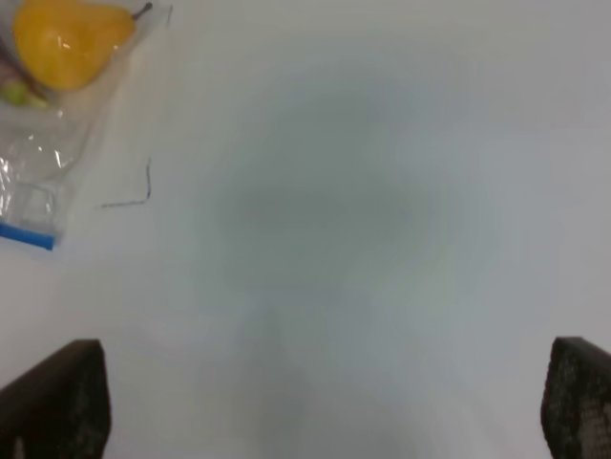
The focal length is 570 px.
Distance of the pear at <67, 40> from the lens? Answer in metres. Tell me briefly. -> Along the camera's viewing axis, the pear at <67, 40> is 0.44 m out.
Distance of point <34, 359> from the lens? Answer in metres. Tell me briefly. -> Along the camera's viewing axis, point <34, 359> is 0.38 m out.
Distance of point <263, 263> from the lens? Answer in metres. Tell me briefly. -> Along the camera's viewing axis, point <263, 263> is 0.40 m out.
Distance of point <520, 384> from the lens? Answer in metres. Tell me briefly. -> Along the camera's viewing axis, point <520, 384> is 0.34 m out.
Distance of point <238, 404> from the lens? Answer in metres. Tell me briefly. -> Along the camera's viewing axis, point <238, 404> is 0.35 m out.
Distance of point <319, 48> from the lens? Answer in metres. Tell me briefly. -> Along the camera's viewing axis, point <319, 48> is 0.49 m out.
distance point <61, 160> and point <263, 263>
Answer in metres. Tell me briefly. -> The direct distance between point <61, 160> and point <263, 263> works out to 0.19 m.
